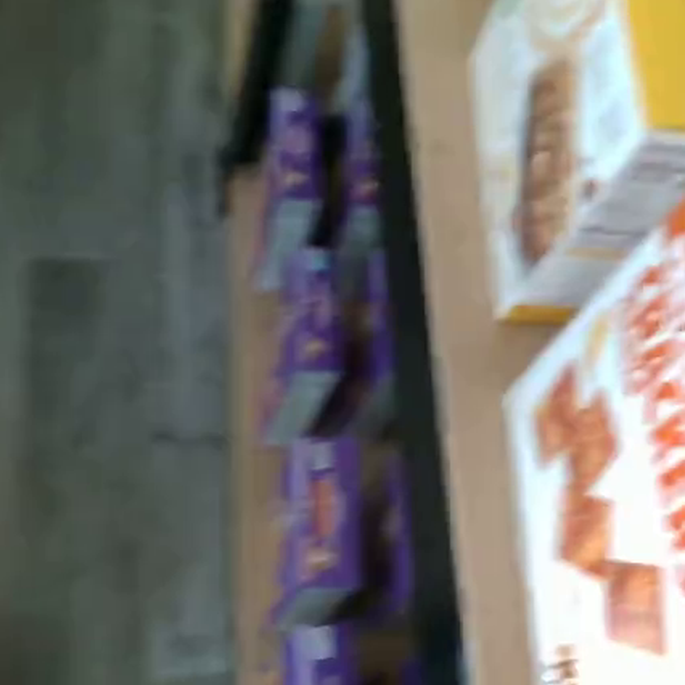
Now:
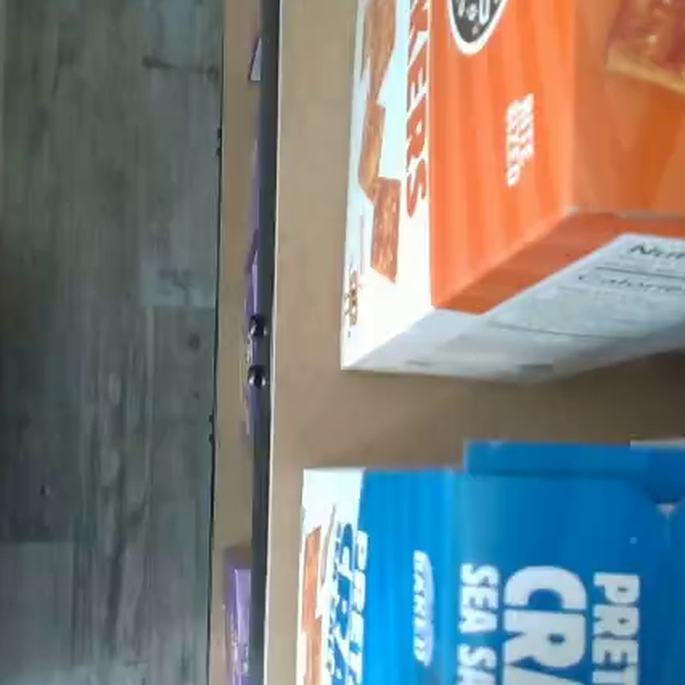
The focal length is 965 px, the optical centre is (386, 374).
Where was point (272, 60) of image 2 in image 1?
[433, 455]
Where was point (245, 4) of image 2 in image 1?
[251, 382]
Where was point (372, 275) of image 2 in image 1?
[612, 648]
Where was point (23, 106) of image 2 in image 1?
[36, 487]
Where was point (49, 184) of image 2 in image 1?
[59, 560]
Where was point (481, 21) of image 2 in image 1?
out of view
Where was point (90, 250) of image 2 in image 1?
[100, 624]
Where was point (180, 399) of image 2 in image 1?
out of view
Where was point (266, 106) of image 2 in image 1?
[420, 493]
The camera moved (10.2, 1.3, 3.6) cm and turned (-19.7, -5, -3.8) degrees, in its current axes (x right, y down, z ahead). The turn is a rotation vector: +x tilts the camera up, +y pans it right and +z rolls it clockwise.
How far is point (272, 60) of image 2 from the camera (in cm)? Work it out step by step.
In image 1: (433, 455)
Lens distortion: small
Without the rotation = (433, 455) rotated by (19.7, 5, 3.8) degrees = (527, 123)
Disparity in x = 527 - 272 = 255 px
Pixels from centre = 527 - 386 = 141 px
Depth = (focal length × move right - pixels from centre × move ahead) / disparity = (965 × 10.2 - 141 × 3.6) / 255 = (9843 - 507.6) / 255 = 9335.4 / 255 = 36.6 cm
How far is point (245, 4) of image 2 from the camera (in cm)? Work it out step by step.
In image 1: (251, 382)
Lens distortion: small
Without the rotation = (251, 382) rotated by (19.7, 5, 3.8) degrees = (343, 32)
Disparity in x = 343 - 245 = 98 px
Pixels from centre = 343 - 386 = -43 px
Depth = (focal length × move right - pixels from centre × move ahead) / disparity = (965 × 10.2 - (-43) × 3.6) / 98 = (9843 - (-154.8)) / 98 = 9997.8 / 98 = 102.0 cm
